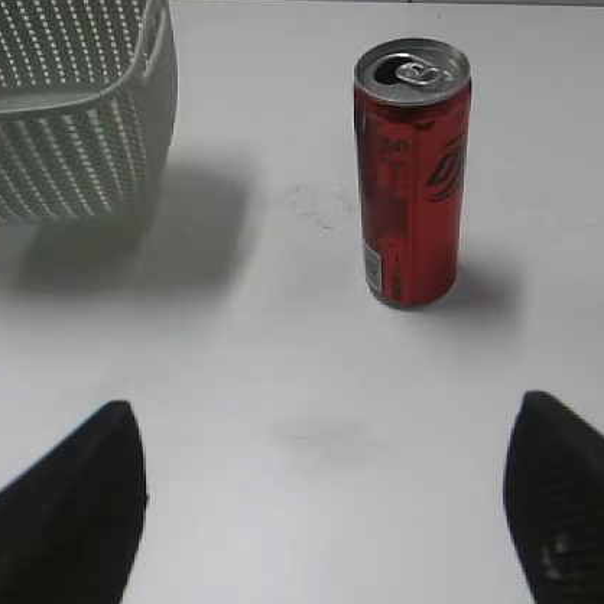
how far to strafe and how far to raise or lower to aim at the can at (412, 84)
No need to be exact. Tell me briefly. Correction is 4 centimeters to the right and 3 centimeters up.
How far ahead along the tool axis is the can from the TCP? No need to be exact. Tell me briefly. Estimated 22 centimeters.
